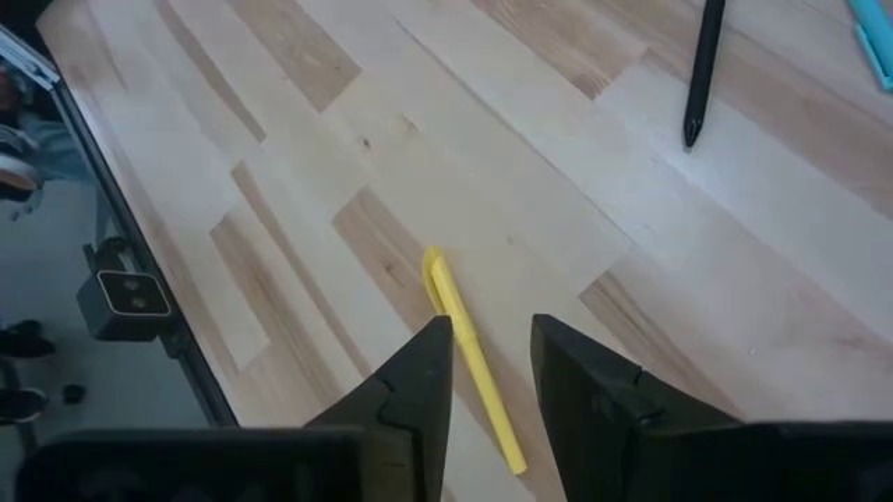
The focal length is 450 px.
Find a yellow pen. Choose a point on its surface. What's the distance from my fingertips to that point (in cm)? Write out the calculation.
Where the fingertips would meet: pixel (491, 330), depth ≈ 10.9 cm
Yellow pen: pixel (475, 366), depth ≈ 26.0 cm
Forward = object depth − fingertip depth = 26.0 − 10.9 = 15.1 cm
Right of the fingertips ≈ 0.5 cm
Down from the fingertips ≈ 4.6 cm
Distance = √(forward² + right² + down²) = √(15.1² + 0.5² + 4.6²) = 15.8 cm
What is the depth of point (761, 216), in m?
0.229
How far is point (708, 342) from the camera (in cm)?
22.6
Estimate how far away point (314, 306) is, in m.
0.313
